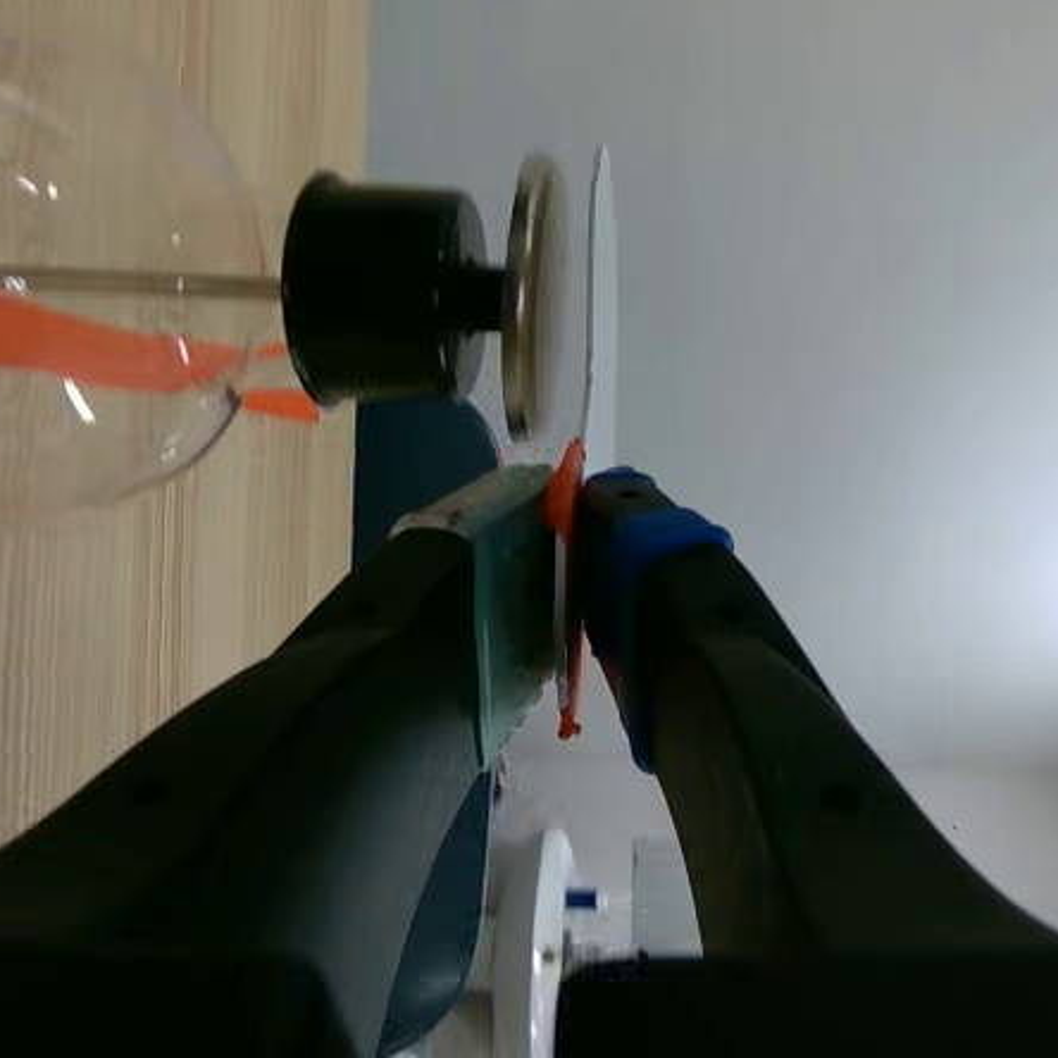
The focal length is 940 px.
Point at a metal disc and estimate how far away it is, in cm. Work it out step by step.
Position in the image: (539, 213)
Opposite edges: (524, 440), (541, 157)
Apparent span = √((541 - 524)² + (440 - 157)²) = 284 px
True span ≈ 4.3 cm
Depth = focal length · true span / apparent span = 940 · 4.3 / 284 = 14.2 cm
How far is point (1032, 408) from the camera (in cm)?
146.3
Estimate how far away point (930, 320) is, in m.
1.327
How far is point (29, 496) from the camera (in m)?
0.252
